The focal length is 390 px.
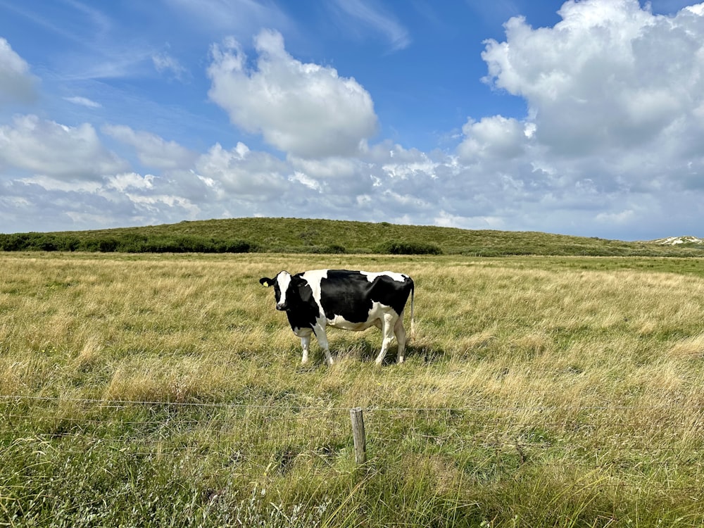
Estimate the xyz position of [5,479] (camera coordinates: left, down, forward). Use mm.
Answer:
(2345, 1454, 2650)

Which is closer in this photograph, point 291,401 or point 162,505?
point 162,505

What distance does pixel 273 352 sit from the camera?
7.44 m

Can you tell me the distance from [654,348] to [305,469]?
8.11 meters

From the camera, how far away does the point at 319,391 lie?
5367mm

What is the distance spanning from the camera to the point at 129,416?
446 centimetres

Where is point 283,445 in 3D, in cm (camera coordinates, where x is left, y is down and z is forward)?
(66, 175, 376)

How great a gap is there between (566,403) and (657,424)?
2.91ft

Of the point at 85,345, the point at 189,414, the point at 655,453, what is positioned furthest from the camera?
the point at 85,345

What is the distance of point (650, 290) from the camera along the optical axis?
1524 cm

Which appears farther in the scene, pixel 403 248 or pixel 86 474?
pixel 403 248

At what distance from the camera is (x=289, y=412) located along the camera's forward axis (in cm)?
433

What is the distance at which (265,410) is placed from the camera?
4.52 meters

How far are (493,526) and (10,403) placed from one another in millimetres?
4921

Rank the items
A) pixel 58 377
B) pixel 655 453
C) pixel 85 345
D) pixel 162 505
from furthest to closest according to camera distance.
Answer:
pixel 85 345, pixel 58 377, pixel 655 453, pixel 162 505

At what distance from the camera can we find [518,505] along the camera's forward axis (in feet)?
9.18

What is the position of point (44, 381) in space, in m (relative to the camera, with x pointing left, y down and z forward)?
(4.17, 1.59, 5.32)

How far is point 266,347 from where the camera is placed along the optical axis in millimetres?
7715

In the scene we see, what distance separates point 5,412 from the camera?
4164 mm

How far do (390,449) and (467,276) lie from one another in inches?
654

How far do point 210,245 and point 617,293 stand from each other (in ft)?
176

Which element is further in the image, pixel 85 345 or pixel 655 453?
pixel 85 345

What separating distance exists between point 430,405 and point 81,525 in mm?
3560
